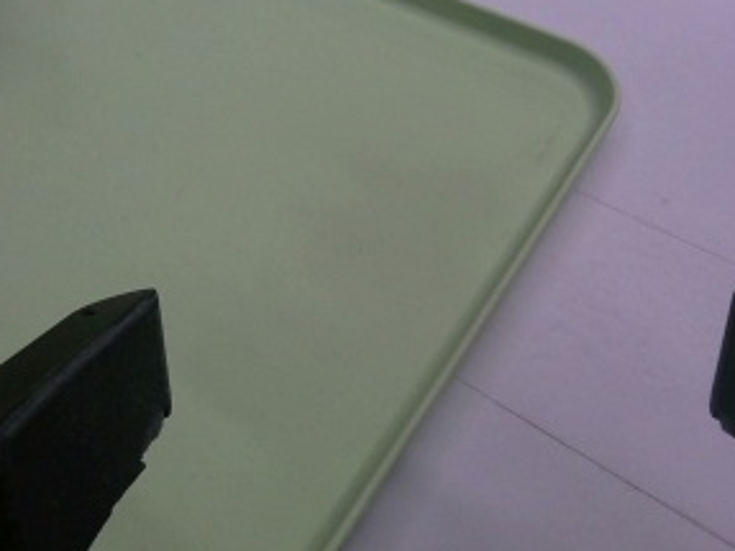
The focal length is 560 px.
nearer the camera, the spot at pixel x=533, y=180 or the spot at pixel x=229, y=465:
the spot at pixel x=229, y=465
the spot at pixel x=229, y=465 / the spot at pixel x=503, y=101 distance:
7.4 inches
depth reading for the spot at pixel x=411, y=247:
8.6 inches
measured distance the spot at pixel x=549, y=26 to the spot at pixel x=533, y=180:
3.8 inches
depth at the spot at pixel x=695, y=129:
9.4 inches
